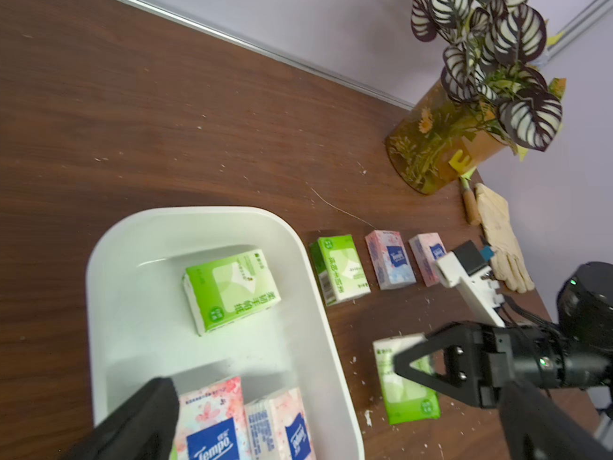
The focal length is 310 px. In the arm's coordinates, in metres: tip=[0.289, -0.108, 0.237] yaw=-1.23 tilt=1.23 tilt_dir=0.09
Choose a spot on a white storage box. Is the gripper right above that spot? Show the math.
White storage box: pixel (278, 349)
Going straight down, the gripper lands at: (189, 438)
Gap right in the image ≈ 0.069 m
Gap up in the image ≈ 0.072 m
Image right, in the arm's axes = (cos(yaw), sin(yaw)) = (cos(-1.23), sin(-1.23)) = (0.334, -0.942)
Image up, in the arm's axes = (-sin(yaw), cos(yaw)) = (0.942, 0.334)
Move = gap right × image right + gap up × image up = 0.069 × (0.334, -0.942) + 0.072 × (0.942, 0.334) = (0.091, -0.041) m
Target = tip + move = (0.289, -0.108) + (0.091, -0.041) = (0.380, -0.149) m
Length of the move = √(0.091² + (-0.041)²) = 0.100 m
Lined up (within 0.02 m)? 0.100 ≥ 0.02, so no
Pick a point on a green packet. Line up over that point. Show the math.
Green packet: pixel (409, 399)
Going straight down, the gripper lands at: (189, 438)
Gap right in the image ≈ 0.195 m
Gap up in the image ≈ 0.037 m
Image right, in the arm's axes = (cos(yaw), sin(yaw)) = (cos(-1.23), sin(-1.23)) = (0.334, -0.942)
Image up, in the arm's axes = (-sin(yaw), cos(yaw)) = (0.942, 0.334)
Move = gap right × image right + gap up × image up = 0.195 × (0.334, -0.942) + 0.037 × (0.942, 0.334) = (0.100, -0.171) m
Target = tip + move = (0.289, -0.108) + (0.100, -0.171) = (0.389, -0.279) m
Length of the move = √(0.100² + (-0.171)²) = 0.198 m
Already lined up (within 0.02 m)? 0.198 ≥ 0.02, so no
